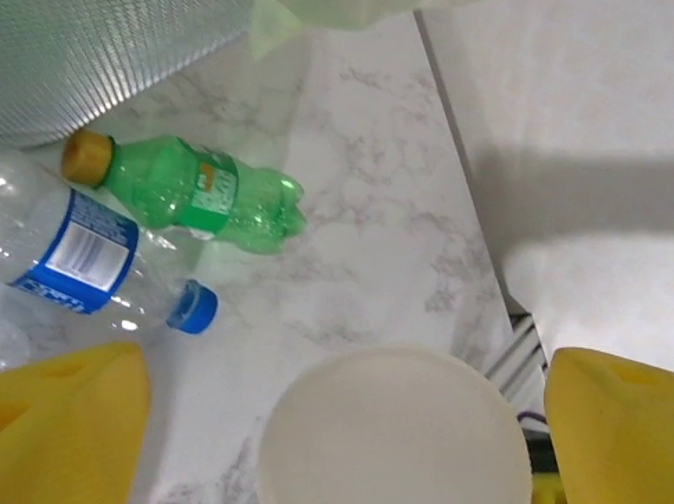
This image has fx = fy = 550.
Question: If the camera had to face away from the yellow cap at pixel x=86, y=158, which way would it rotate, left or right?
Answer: Right

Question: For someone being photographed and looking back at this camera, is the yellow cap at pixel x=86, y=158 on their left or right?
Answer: Right

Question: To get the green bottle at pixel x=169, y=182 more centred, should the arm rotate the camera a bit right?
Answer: No

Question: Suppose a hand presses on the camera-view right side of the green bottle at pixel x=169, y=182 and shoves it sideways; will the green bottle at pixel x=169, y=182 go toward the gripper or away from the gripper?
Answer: Away from the gripper

